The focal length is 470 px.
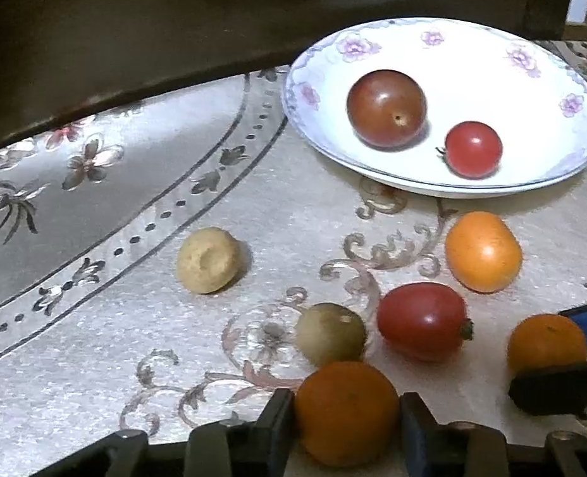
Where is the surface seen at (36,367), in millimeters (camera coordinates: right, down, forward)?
(-117, 53, 183)

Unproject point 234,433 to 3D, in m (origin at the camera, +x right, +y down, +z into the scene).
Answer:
(-0.015, 0.045, 0.103)

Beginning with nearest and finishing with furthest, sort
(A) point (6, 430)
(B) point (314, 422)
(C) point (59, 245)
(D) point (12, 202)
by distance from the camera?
(B) point (314, 422)
(A) point (6, 430)
(C) point (59, 245)
(D) point (12, 202)

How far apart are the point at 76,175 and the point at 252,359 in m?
0.17

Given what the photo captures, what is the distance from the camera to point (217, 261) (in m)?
0.19

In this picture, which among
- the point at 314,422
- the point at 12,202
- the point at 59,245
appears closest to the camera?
the point at 314,422

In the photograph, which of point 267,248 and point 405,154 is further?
point 405,154

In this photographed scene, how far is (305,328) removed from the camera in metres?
0.17

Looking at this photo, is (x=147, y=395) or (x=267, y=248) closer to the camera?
(x=147, y=395)

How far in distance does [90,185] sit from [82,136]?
4.8 centimetres

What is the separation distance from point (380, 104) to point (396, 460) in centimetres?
16.3

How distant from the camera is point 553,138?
0.23 m

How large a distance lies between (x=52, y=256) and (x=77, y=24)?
0.494ft

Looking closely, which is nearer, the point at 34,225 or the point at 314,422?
the point at 314,422

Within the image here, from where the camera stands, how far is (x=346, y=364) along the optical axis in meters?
0.14

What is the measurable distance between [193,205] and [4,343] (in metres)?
0.12

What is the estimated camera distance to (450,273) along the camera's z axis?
0.643ft

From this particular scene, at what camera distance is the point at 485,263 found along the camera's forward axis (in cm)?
17.3

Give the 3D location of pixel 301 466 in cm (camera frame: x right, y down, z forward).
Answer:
(0.1, 7.7, 14.7)

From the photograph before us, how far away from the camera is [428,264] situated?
0.20 metres

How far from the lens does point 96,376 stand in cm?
17.8

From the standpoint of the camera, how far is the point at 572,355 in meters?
0.14
